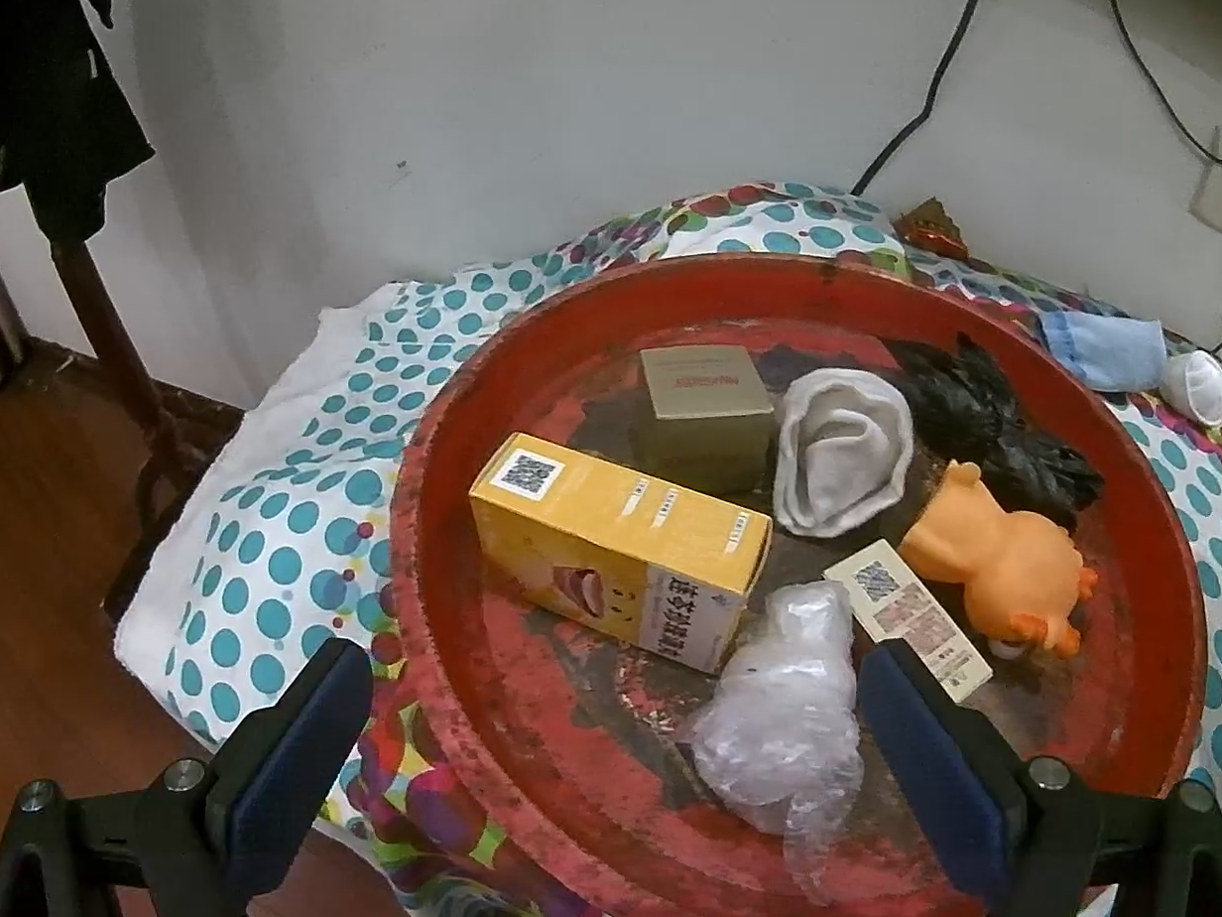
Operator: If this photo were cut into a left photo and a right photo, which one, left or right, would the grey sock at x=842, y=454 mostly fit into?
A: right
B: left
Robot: A
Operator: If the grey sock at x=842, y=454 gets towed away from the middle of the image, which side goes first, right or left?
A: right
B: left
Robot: A
